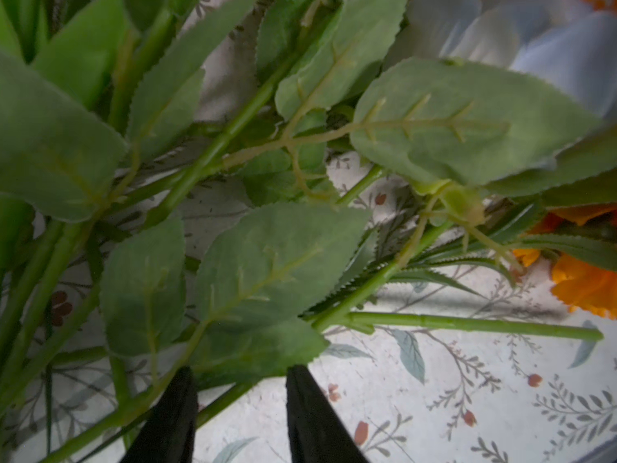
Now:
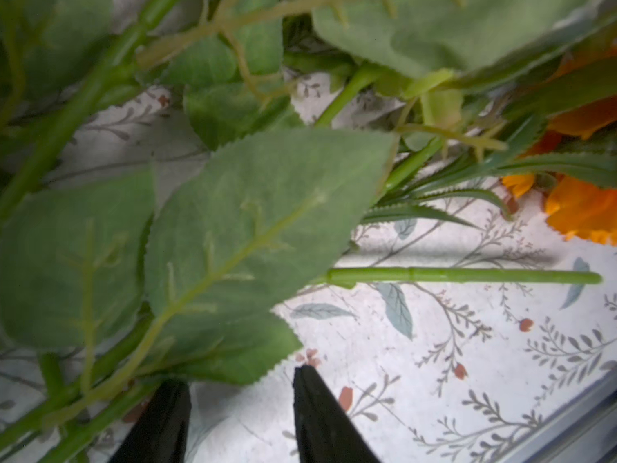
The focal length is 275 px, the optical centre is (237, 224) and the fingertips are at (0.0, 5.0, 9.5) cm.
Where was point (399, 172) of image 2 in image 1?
[423, 242]
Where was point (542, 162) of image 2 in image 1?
[542, 241]
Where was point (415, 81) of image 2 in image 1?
[426, 183]
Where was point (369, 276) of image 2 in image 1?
[385, 320]
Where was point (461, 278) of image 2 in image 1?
[467, 327]
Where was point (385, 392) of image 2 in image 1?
[397, 431]
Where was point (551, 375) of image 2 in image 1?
[560, 431]
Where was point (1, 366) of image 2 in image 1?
[80, 375]
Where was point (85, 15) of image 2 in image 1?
[177, 112]
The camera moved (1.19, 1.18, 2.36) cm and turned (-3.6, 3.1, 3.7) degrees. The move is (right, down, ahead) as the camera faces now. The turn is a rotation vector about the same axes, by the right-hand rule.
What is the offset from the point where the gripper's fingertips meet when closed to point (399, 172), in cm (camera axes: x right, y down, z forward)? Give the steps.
Match in image 1: (423, 242)
Lens distortion: small, but non-square pixels can throw off triangulation
Depth by eye ≈ 11.2 cm
Right of the camera = (x - centre x) × depth / focal length = (399 - 237) × 11.2 / 275 = 6.6 cm
Down from the camera = (y - centre y) × depth / focal length = (172 - 224) × 11.2 / 275 = -2.1 cm
Offset = (right, down, depth) - fingertips = (6.6, -2.1, 11.2) - (0.0, 5.0, 9.5) = (6.6, -7.1, 1.7) cm
Would closing now pinch that exact spot? no
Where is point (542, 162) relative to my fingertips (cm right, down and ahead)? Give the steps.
Match in image 1: (542, 241)
Lens distortion: small, but non-square pixels can throw off triangulation
Depth by eye ≈ 11.2 cm
Right of the camera = (x - centre x) × depth / focal length = (542 - 237) × 11.2 / 275 = 12.4 cm
Down from the camera = (y - centre y) × depth / focal length = (162 - 224) × 11.2 / 275 = -2.5 cm
Offset = (right, down, depth) - fingertips = (12.4, -2.5, 11.2) - (0.0, 5.0, 9.5) = (12.4, -7.5, 1.7) cm
Would closing now pinch that exact spot? no
